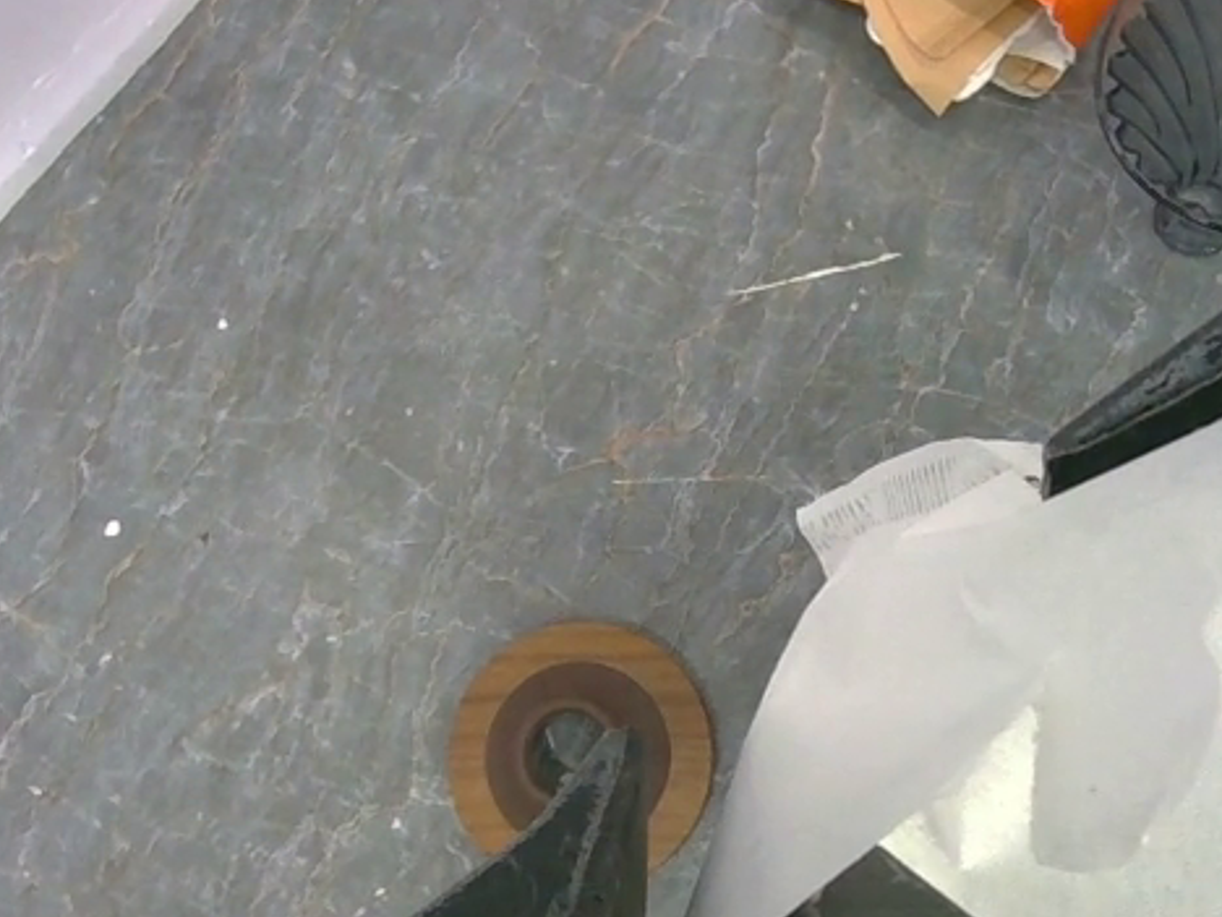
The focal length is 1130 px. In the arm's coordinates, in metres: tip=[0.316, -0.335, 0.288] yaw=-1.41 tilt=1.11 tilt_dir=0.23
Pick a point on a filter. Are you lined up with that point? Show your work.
Filter: pixel (941, 677)
Going straight down, the gripper lands at: (811, 829)
Error right in the image: about 0.031 m
Error up in the image: about 0.002 m
Image right, in the arm's axes = (cos(yaw), sin(yaw)) = (cos(-1.41), sin(-1.41)) = (0.160, -0.987)
Image up, in the arm's axes = (-sin(yaw), cos(yaw)) = (0.987, 0.160)
Move = error right * image right + error up * image up = 0.031 * (0.160, -0.987) + 0.002 * (0.987, 0.160) = (0.007, -0.030) m
Target = tip + move = (0.316, -0.335) + (0.007, -0.030) = (0.323, -0.365) m
Length of the move = sqrt(0.007^2 + (-0.030)^2) = 0.031 m
Lined up (within 0.02 m)? 0.031 >= 0.02, so no
